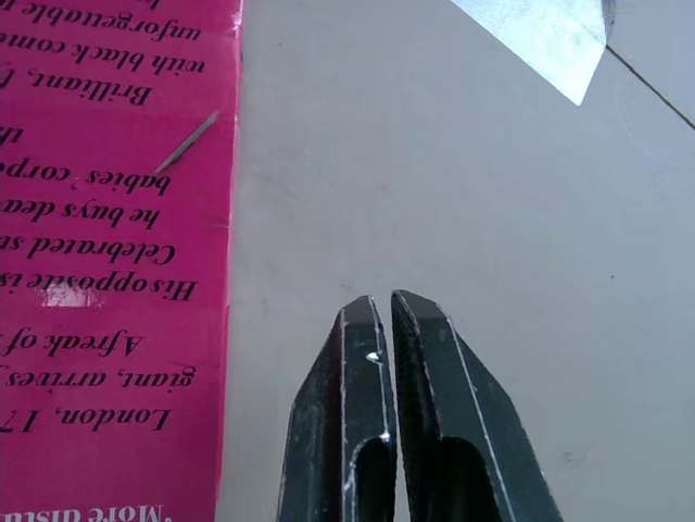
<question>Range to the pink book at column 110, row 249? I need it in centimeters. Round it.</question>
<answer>Approximately 10 cm</answer>
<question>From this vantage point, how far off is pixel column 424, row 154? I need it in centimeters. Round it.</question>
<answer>Approximately 14 cm</answer>
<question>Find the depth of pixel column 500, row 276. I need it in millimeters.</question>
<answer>Approximately 144 mm</answer>
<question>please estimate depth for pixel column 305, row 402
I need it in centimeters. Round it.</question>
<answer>Approximately 7 cm</answer>
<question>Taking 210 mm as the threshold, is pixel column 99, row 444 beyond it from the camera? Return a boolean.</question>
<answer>False</answer>
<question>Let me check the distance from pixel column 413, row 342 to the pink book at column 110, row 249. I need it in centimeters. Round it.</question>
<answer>Approximately 7 cm</answer>
